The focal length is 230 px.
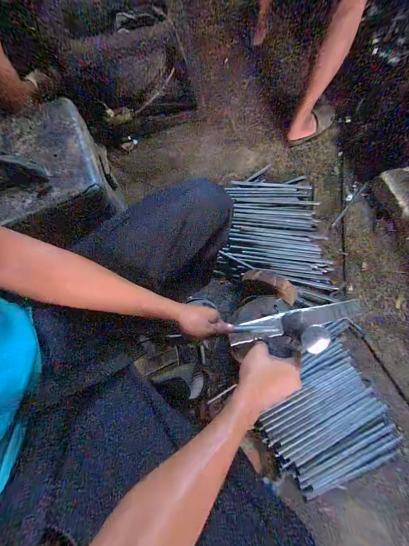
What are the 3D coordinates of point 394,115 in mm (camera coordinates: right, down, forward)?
(774, -640, 932)

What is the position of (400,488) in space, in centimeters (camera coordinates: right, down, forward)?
(61.3, 67.6, 71.9)

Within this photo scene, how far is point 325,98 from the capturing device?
103.1 centimetres

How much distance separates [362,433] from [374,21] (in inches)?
56.11

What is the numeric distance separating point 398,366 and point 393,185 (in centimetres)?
68.4

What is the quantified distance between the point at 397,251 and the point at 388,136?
1.585ft

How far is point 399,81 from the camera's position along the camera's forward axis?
2.939 ft

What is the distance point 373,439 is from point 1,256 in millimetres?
1049

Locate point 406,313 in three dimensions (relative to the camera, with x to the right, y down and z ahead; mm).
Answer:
(753, 152, 855)

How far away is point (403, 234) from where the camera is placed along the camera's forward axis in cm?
88.5

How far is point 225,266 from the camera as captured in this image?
2.781 ft

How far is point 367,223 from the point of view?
935 mm

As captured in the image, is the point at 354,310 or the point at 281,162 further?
the point at 281,162

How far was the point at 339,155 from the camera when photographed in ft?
3.346

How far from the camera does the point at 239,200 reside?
2.959ft

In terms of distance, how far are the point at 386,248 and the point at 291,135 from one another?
623mm

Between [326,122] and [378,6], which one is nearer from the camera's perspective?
[378,6]

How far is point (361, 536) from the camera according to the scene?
2.253 feet

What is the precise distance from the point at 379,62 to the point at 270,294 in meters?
1.027

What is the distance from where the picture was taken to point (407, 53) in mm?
844

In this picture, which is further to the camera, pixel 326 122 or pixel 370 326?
pixel 326 122

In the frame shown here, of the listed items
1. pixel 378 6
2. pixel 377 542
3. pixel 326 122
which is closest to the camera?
pixel 377 542

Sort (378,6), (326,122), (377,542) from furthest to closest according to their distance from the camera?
(326,122), (378,6), (377,542)
